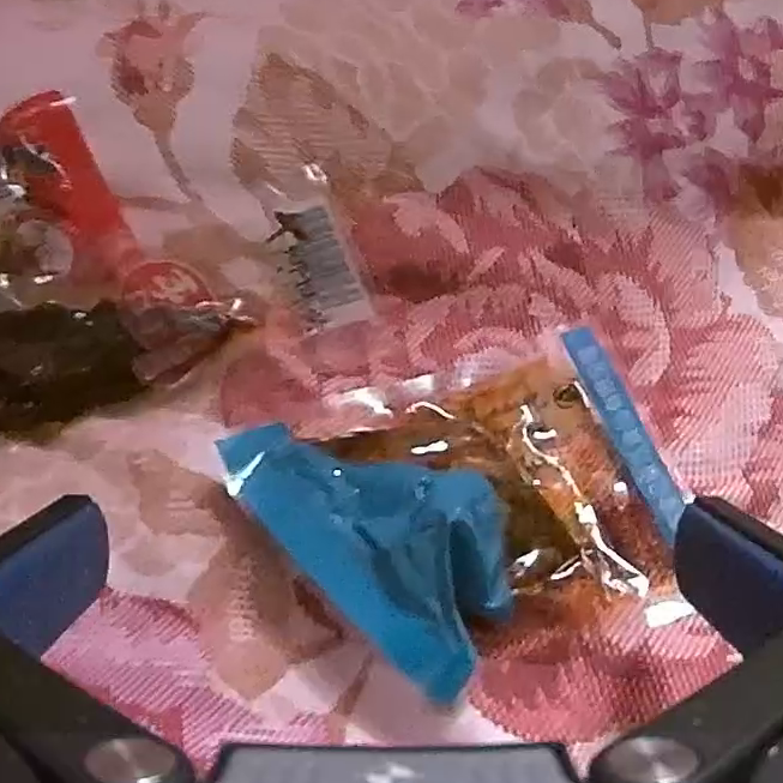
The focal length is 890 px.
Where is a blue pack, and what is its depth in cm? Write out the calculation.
Pixel: (402, 547)
Edge pixels: (319, 587), (435, 471)
Size in the image = sqrt((435 - 319)^2 + (587 - 471)^2) = 164 px
Real size: about 3.1 cm
Depth = focal length * real size / size in the image = 890 * 3.1 / 164 = 16.8 cm
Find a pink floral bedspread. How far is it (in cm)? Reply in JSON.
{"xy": [609, 119], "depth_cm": 23.4}
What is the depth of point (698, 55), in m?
0.24
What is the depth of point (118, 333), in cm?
19.9
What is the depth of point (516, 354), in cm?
21.2
